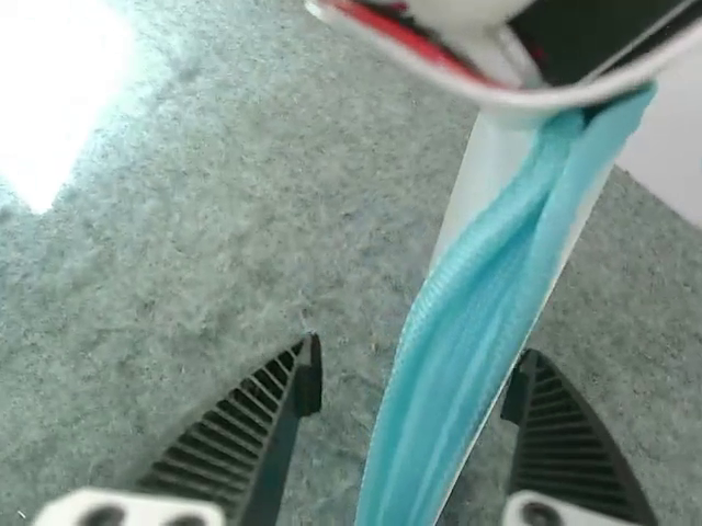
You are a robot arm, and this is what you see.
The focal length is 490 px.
Query: The spot at pixel (629, 198) and the spot at pixel (358, 318): which is further from the camera?
Result: spot at pixel (629, 198)
Query: From where this photo was taken, how far away is the spot at pixel (299, 250)? Report lengths in centimetres. Digits only.
Result: 31.9
Query: What distance separates the spot at pixel (250, 184) from the camera? Report lengths in centimetres. Digits only.
Result: 33.7
Query: Which would the camera see as farther away: the spot at pixel (110, 349) or the spot at pixel (667, 94)?
Result: spot at pixel (667, 94)
